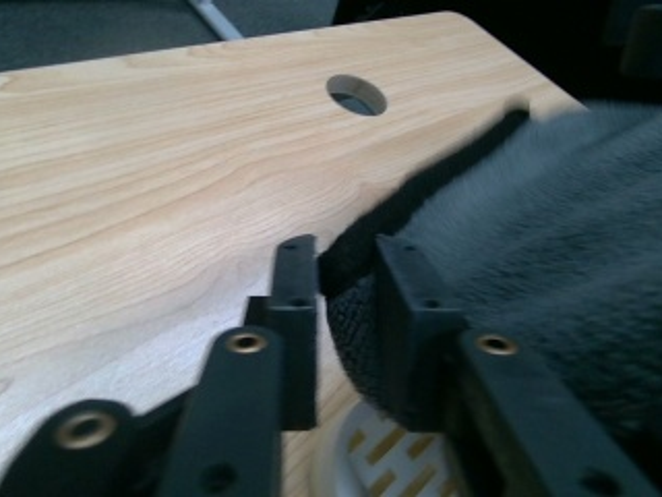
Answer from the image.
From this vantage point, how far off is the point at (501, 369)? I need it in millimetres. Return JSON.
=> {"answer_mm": 65}
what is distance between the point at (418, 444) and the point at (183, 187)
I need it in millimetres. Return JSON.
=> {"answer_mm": 170}
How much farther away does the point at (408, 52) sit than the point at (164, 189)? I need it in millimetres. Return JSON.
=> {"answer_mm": 186}
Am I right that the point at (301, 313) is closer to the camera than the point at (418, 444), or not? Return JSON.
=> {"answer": true}
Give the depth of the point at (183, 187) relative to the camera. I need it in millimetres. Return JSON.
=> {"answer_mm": 238}
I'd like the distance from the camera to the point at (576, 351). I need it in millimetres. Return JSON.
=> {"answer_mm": 85}
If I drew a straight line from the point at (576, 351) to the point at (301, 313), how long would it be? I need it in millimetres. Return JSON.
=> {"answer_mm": 51}
